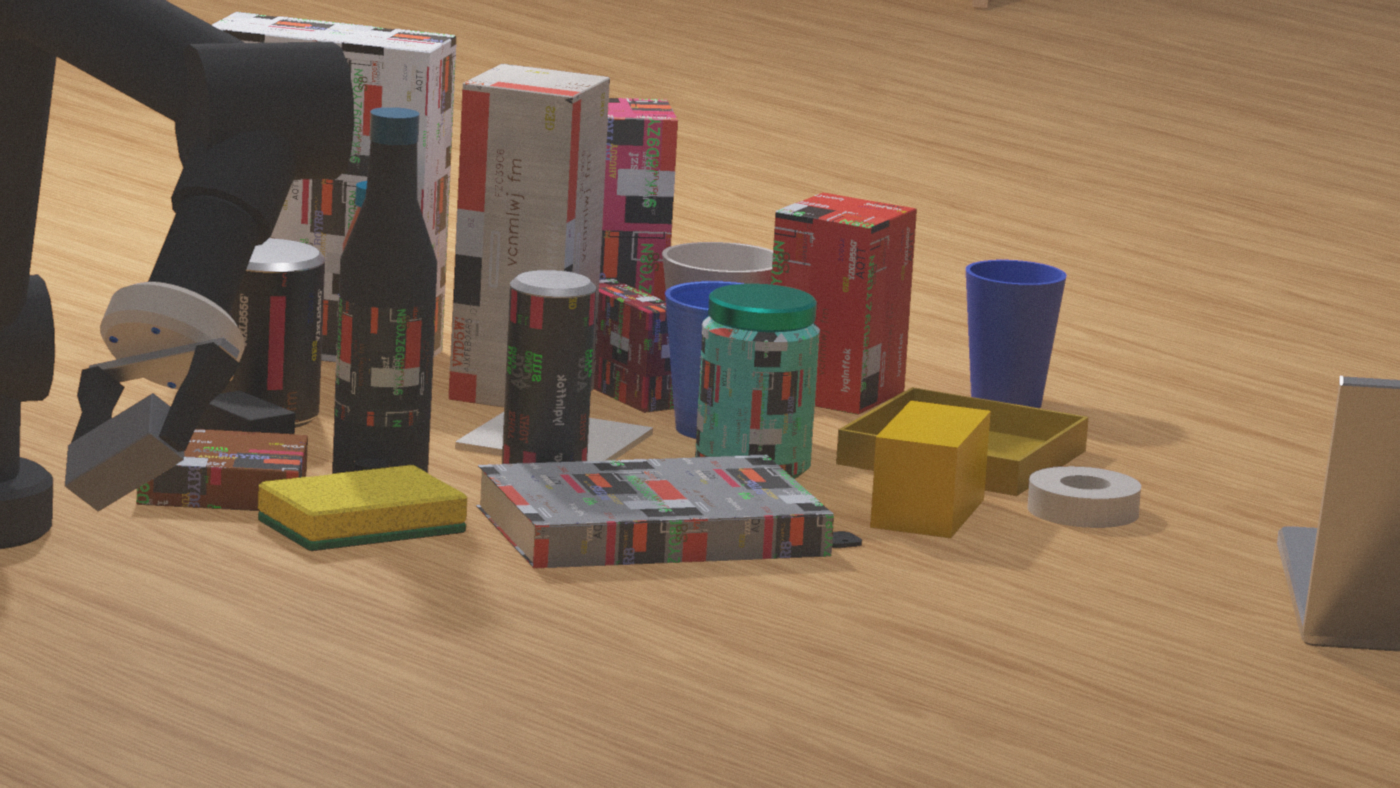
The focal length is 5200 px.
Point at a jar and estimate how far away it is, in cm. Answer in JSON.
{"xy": [758, 375], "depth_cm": 324.4}
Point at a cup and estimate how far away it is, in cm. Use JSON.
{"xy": [1012, 328], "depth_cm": 344.4}
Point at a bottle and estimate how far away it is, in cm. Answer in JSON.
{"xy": [386, 310], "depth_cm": 318.1}
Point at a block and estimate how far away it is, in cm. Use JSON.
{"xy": [930, 469], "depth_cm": 317.0}
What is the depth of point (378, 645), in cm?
291.3
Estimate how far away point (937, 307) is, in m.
3.73
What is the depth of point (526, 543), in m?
3.09
